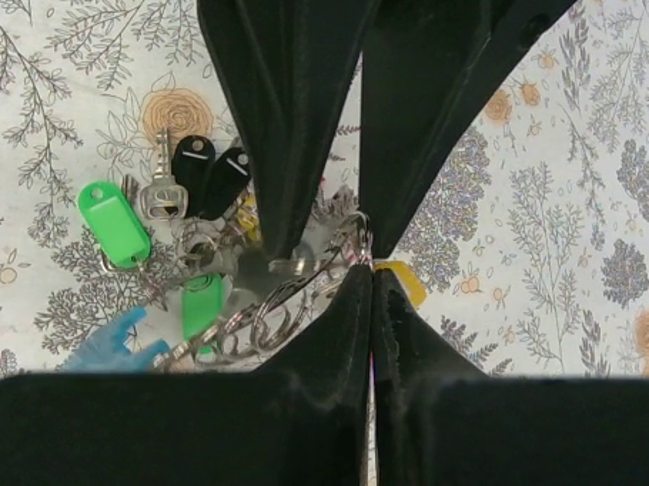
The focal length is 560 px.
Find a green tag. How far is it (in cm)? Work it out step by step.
Location: (106, 210)
Endpoints: (91, 185), (138, 264)
Size in the image = √((138 - 91)² + (264 - 185)²) = 92 px
Physical size ≈ 4.8 cm
Depth = focal length · physical size / size in the image = 560 · 4.8 / 92 = 29.2 cm
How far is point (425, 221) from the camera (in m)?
0.390
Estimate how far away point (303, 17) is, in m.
0.113
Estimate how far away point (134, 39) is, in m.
0.309
